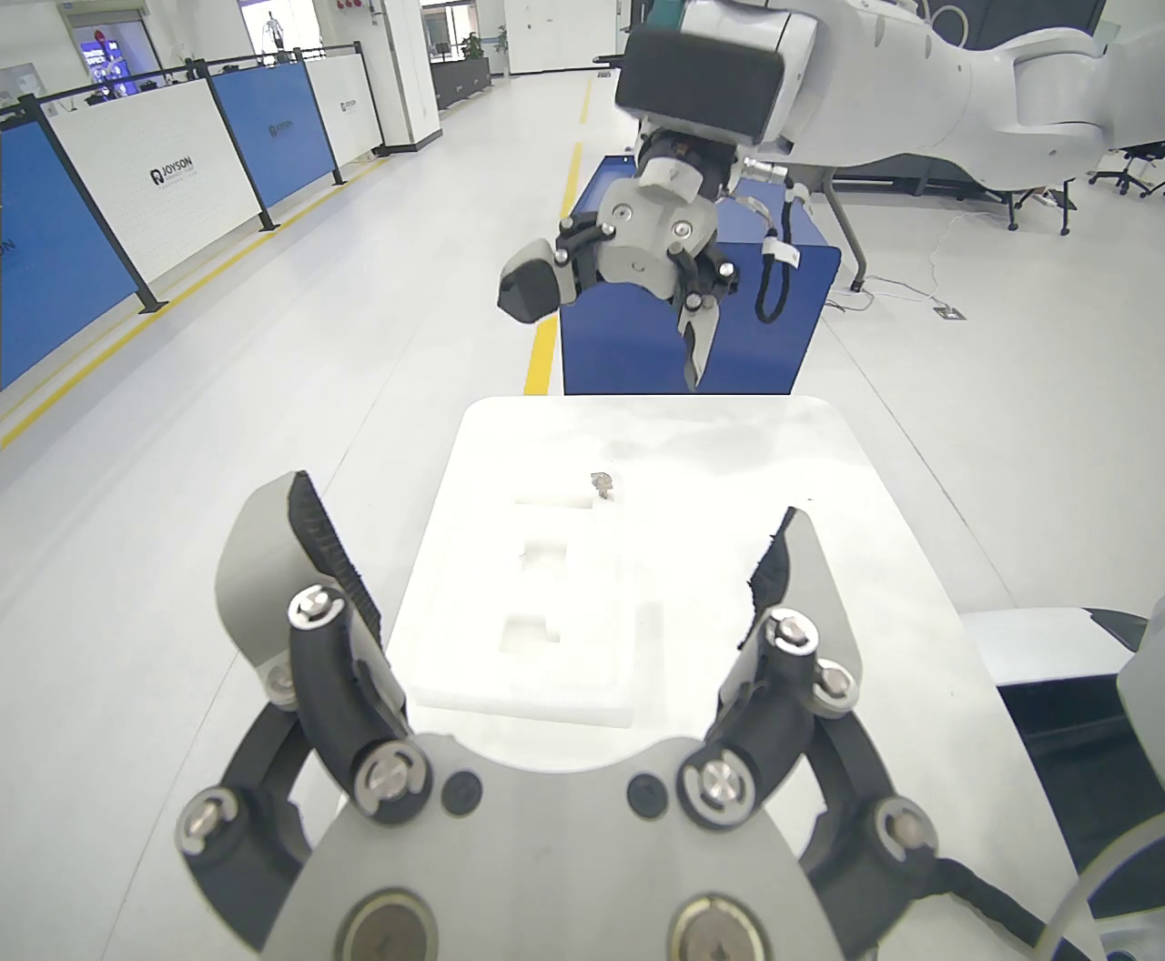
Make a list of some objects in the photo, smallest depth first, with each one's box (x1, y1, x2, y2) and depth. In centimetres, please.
- small metal part: [669, 895, 768, 961], 4.7 cm
- small metal part: [335, 890, 438, 961], 4.7 cm
- small metal part: [627, 773, 668, 820], 5.9 cm
- small metal part: [441, 770, 483, 816], 5.9 cm
- small metal part: [354, 741, 427, 816], 6.0 cm
- small metal part: [874, 796, 938, 863], 6.1 cm
- small metal part: [175, 787, 239, 856], 6.3 cm
- small metal part: [811, 657, 859, 719], 7.6 cm
- small metal part: [288, 584, 344, 630], 7.7 cm
- small metal part: [763, 607, 819, 656], 8.2 cm
- white barrier panel: [51, 80, 258, 281], 260.5 cm
- blue barrier panel: [212, 63, 332, 207], 344.9 cm
- white barrier panel: [306, 55, 381, 165], 423.5 cm

